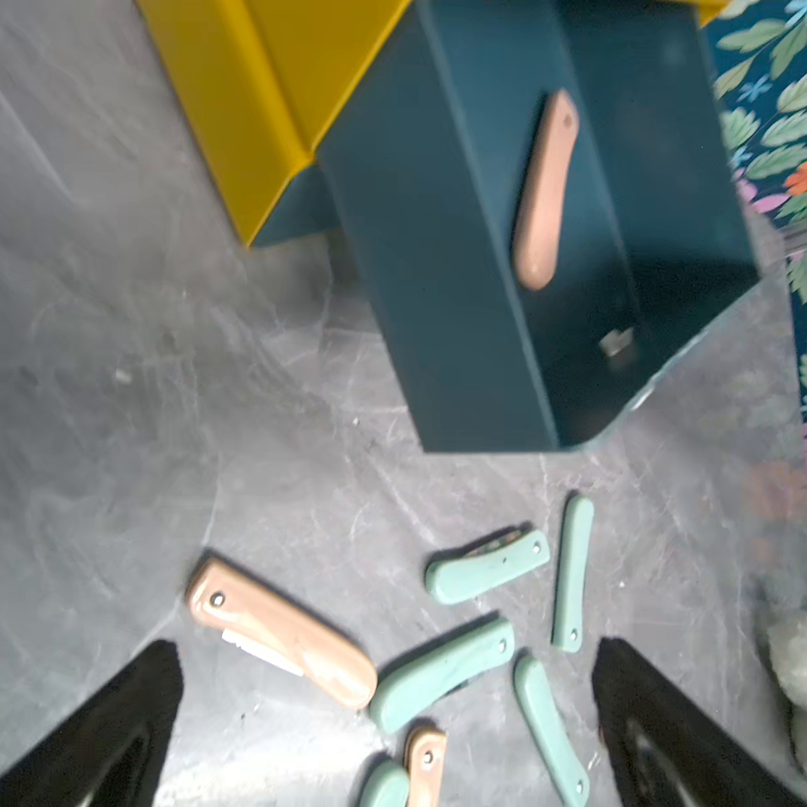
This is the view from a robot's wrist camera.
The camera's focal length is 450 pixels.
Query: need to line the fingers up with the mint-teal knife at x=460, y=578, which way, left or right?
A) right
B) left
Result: A) right
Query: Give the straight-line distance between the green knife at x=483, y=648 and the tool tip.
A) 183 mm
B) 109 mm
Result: A) 183 mm
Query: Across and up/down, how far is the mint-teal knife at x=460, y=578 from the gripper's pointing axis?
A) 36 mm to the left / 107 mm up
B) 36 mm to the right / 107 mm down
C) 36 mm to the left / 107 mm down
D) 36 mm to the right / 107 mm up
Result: B) 36 mm to the right / 107 mm down
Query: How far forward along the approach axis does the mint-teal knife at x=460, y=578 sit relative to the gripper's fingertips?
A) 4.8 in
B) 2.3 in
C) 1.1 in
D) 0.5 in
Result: A) 4.8 in
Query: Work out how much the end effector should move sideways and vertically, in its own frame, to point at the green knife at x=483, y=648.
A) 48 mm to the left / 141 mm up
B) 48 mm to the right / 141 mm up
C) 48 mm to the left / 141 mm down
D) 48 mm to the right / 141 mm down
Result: D) 48 mm to the right / 141 mm down
